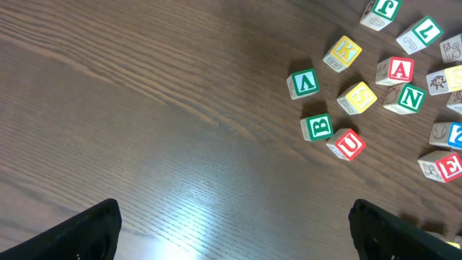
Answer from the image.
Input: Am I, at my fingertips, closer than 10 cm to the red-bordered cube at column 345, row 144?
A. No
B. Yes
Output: A
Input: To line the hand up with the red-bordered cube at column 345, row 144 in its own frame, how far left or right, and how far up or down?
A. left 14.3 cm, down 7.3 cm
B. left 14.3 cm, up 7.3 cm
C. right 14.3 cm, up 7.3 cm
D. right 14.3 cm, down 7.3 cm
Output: D
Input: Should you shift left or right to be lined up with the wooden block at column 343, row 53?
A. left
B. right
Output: B
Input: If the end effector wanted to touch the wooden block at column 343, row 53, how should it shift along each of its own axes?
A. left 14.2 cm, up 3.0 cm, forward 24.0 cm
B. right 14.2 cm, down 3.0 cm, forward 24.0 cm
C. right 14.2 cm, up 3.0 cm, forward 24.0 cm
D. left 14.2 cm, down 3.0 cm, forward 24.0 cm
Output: C
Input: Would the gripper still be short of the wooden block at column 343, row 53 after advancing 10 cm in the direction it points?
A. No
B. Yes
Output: B
